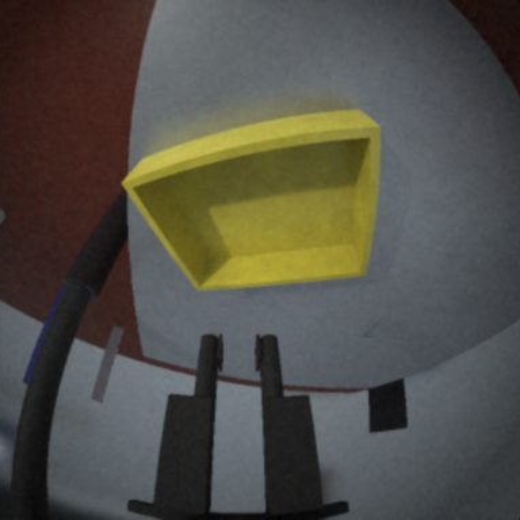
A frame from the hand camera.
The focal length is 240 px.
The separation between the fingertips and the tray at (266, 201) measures 15.1 cm.
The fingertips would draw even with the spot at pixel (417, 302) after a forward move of 16.3 cm.
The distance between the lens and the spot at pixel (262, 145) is 14.8 cm.
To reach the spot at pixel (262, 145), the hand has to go right.
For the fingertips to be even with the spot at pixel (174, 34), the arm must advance 11.7 cm.
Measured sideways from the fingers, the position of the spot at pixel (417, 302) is 33.9 cm to the right.
